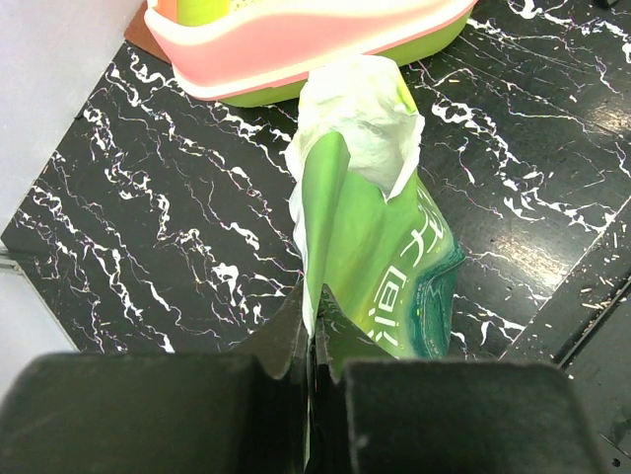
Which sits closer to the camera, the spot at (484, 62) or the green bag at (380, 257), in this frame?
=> The green bag at (380, 257) sits closer.
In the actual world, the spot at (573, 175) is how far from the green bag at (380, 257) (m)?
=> Estimated: 0.281 m.
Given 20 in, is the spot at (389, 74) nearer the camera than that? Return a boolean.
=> true
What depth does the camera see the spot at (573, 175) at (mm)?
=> Approximately 357 mm.
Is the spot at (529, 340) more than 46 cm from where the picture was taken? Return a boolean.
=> false
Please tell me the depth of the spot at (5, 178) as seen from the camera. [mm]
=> 612 mm or so.
